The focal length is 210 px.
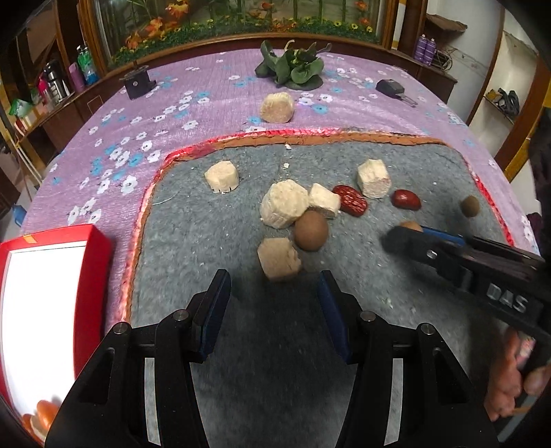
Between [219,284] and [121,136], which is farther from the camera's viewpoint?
[121,136]

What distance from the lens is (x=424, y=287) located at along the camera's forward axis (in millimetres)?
124

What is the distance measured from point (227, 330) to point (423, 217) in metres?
0.184

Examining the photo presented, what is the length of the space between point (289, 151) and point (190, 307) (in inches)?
6.26

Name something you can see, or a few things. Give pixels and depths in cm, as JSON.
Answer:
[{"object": "black key fob", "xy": [389, 86], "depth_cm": 29.2}, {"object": "pale chunk", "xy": [278, 257], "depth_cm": 12.3}, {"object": "green plant", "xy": [293, 67], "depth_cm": 28.5}, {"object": "red-rimmed white box", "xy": [93, 262], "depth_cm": 11.3}, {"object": "grey felt mat", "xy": [193, 241], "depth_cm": 14.4}, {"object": "small black box", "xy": [138, 81], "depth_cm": 30.1}]

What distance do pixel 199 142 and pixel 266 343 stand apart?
0.208 meters

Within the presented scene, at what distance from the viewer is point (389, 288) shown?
0.412 feet

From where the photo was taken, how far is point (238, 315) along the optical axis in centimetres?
11.8

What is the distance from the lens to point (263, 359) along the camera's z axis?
0.104 m

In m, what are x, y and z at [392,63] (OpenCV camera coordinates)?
(0.773, -1.040, 0.893)

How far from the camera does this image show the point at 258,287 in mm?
128

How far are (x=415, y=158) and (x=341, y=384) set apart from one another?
0.774 feet

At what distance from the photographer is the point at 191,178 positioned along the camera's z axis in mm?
173

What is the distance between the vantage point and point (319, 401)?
0.089 m

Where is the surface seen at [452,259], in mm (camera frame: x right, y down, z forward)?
(98, 18, 83)

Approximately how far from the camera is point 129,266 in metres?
0.130

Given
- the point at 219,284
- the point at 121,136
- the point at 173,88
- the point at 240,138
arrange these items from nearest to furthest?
1. the point at 219,284
2. the point at 240,138
3. the point at 121,136
4. the point at 173,88

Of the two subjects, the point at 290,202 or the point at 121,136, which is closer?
the point at 290,202
